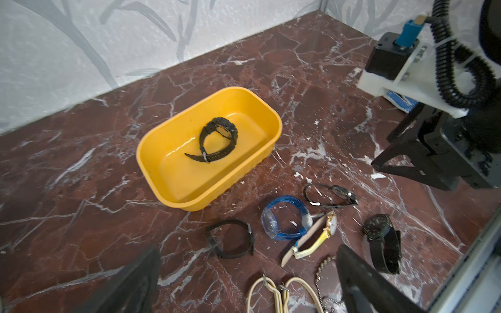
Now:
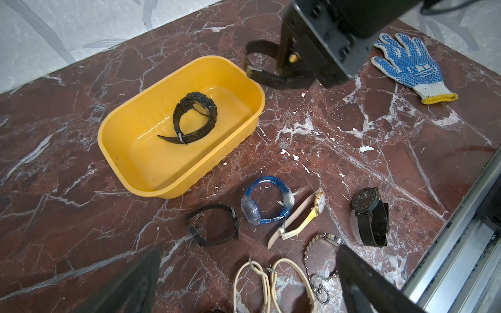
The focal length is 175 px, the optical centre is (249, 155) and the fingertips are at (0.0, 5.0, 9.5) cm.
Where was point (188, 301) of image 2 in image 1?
[203, 311]
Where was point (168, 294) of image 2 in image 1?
[185, 303]
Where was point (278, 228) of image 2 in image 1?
[292, 246]
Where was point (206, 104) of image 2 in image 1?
[228, 128]
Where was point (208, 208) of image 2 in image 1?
[226, 223]
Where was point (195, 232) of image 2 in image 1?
[215, 243]
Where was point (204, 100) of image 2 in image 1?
[227, 124]
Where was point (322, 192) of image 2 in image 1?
[334, 214]
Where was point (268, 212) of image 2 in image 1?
[282, 231]
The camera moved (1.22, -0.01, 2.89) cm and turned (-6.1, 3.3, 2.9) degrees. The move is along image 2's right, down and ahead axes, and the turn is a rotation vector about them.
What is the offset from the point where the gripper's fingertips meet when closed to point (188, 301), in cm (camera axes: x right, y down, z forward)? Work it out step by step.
Same point in image 1: (203, 311)
Lens distortion: small
With the camera's turn undone = (203, 311) rotated by (6.1, -3.3, -2.9) degrees = (203, 284)
Shift in y = 284 − 301 = -17 px
Pixels from centre = 284 − 155 = 129 px
Depth = (focal length × move down − pixels from centre × move ahead) / shift = (175 × (-0.01) − 129 × 2.89) / (-17) = (-1.75 − 372.81) / (-17) = -374.56 / (-17) = 22.0 cm
Right of the camera ≈ -7.8 cm
Down from the camera ≈ 17.2 cm
From the fingertips = (right, down, depth) − fingertips = (-7.8, 17.2, 22.0) − (0.0, 5.0, 9.5) = (-7.8, 12.2, 12.5) cm
Would the fingertips close on that exact spot? no
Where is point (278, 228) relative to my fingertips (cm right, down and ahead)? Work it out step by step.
Same point in image 1: (292, 246)
Lens distortion: small
With the camera's turn undone = (292, 246) rotated by (6.1, -3.3, -2.9) degrees = (284, 221)
Shift in y = 221 − 228 = -7 px, too small to triangulate
Depth ≈ 25.5 cm
Right of the camera ≈ 4.3 cm
Down from the camera ≈ 9.8 cm
From the fingertips = (right, down, depth) − fingertips = (4.3, 9.8, 25.5) − (0.0, 5.0, 9.5) = (4.3, 4.8, 16.0) cm
Would the fingertips close on that exact spot? no
